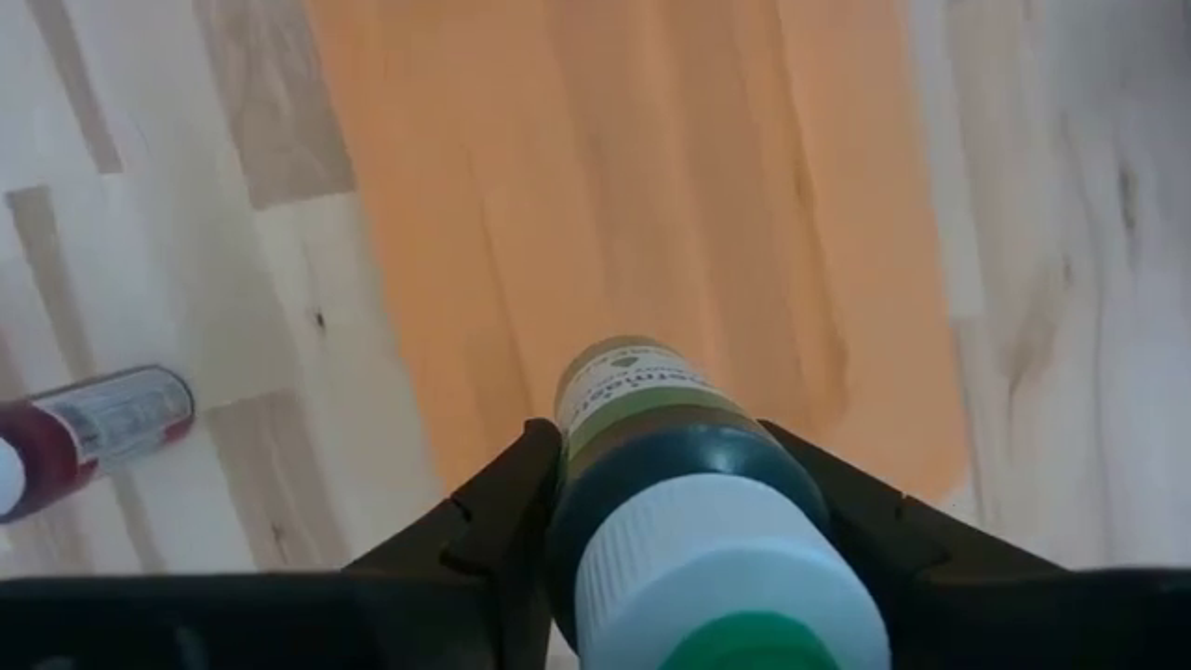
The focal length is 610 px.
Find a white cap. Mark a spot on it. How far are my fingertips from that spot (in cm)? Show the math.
Where the fingertips would meet: at (657, 442), depth ≈ 10.9 cm
White cap: at (709, 549), depth ≈ 5.7 cm
Forward = object depth - fingertip depth = 5.7 - 10.9 = -5.2 cm
Right of the fingertips ≈ 0.0 cm
Down from the fingertips ≈ 0.1 cm
Distance = sqrt(forward^2 + right^2 + down^2) = sqrt((-5.2)^2 + 0.0^2 + 0.1^2) = 5.2 cm
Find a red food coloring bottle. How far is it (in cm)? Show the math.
Location: (93, 425)
Edges: (76, 385), (101, 475)
Span in pixels = sqrt((101 - 76)^2 + (475 - 385)^2) = 93 px
Physical span ≈ 3.1 cm
Depth = focal length * physical span / span in pixels = 610 * 3.1 / 93 = 20.3 cm
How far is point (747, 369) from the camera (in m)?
0.277
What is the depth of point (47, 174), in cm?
23.4
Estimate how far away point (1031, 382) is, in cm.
29.6
